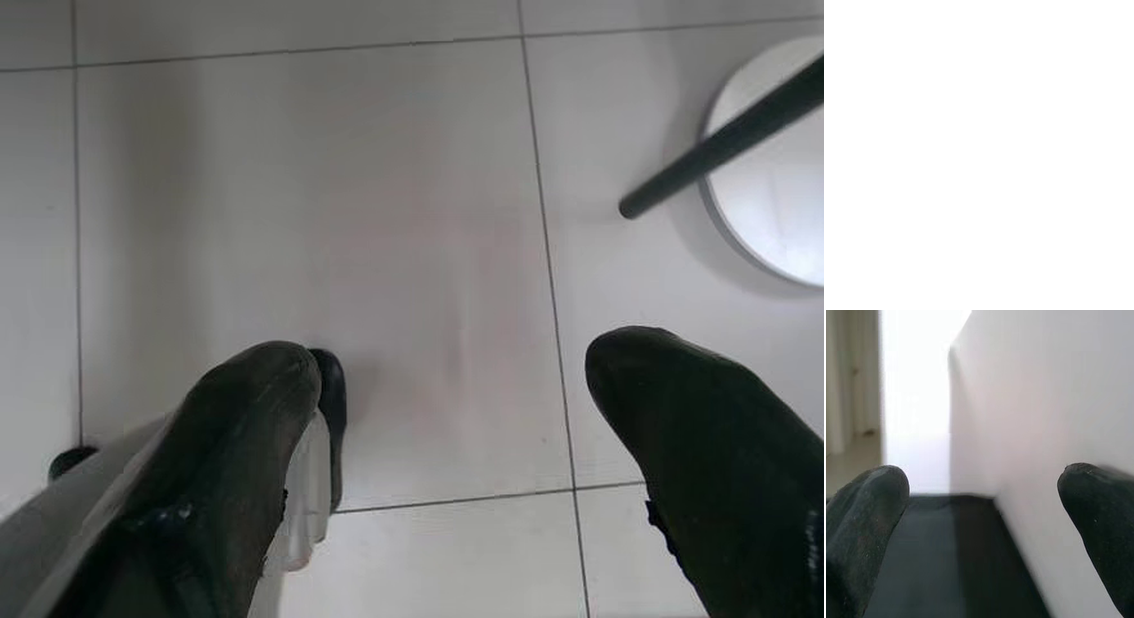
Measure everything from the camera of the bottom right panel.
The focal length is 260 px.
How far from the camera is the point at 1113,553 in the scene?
7.1cm

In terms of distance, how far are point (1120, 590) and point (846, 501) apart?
0.246 feet

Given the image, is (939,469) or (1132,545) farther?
(939,469)

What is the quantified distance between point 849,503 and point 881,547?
1.8 cm

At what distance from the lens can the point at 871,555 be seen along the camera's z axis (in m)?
0.069

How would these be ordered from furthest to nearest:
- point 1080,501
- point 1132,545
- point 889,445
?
1. point 889,445
2. point 1080,501
3. point 1132,545

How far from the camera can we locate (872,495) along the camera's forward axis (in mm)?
70

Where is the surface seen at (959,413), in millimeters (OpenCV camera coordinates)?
(-44, -108, 552)

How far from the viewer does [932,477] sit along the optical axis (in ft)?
1.904

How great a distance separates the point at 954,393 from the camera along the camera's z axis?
1.757 ft

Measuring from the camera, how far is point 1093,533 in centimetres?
8.0

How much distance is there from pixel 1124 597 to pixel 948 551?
1.278 ft

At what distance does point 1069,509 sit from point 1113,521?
0.026 metres

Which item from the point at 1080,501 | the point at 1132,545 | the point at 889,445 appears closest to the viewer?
the point at 1132,545

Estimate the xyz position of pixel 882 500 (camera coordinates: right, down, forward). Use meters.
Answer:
(-0.028, 0.010, 0.073)

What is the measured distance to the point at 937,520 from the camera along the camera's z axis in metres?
0.518

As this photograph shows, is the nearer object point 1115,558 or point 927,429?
point 1115,558

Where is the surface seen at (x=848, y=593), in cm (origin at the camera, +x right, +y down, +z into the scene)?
(-3.1, 3.1, 6.0)

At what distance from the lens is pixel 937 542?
1.481 feet

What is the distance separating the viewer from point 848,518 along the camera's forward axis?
0.202 ft

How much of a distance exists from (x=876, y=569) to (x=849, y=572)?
0.013 metres

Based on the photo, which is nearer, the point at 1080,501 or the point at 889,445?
the point at 1080,501
